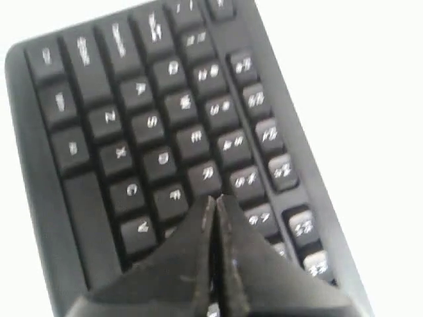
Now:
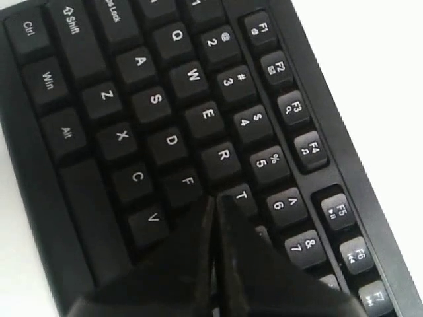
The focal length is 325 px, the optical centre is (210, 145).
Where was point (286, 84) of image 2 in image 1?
[264, 113]
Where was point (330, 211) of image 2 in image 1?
[298, 226]
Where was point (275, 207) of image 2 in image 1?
[250, 221]
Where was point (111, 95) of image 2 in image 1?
[113, 117]
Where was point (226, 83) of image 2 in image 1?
[213, 109]
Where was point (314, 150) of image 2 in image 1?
[285, 172]
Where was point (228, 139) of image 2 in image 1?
[212, 158]
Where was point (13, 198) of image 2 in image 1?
[22, 203]
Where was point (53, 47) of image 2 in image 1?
[66, 74]
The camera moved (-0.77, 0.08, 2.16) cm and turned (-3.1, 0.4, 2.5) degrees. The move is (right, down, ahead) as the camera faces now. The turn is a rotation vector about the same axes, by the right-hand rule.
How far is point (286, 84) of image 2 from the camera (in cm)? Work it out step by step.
Same point in image 1: (264, 113)
Lens distortion: small
Without the rotation = (264, 113) rotated by (3.1, -0.4, -2.5) degrees = (260, 93)
Parallax in x = 260 − 286 = -26 px
Pixels from centre = 260 − 210 = 50 px
Depth = (focal length × move right − pixels from centre × move ahead) / parallax = (325 × (-0.77) − 50 × 2.16) / (-26) = (-250.25 − 108) / (-26) = -358.25 / (-26) = 13.8 cm
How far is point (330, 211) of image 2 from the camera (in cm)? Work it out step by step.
Same point in image 1: (298, 226)
Lens distortion: small
Without the rotation = (298, 226) rotated by (3.1, -0.4, -2.5) degrees = (298, 204)
Parallax in x = 298 − 330 = -32 px
Pixels from centre = 298 − 210 = 88 px
Depth = (focal length × move right − pixels from centre × move ahead) / parallax = (325 × (-0.77) − 88 × 2.16) / (-32) = (-250.25 − 190.08) / (-32) = -440.33 / (-32) = 13.8 cm
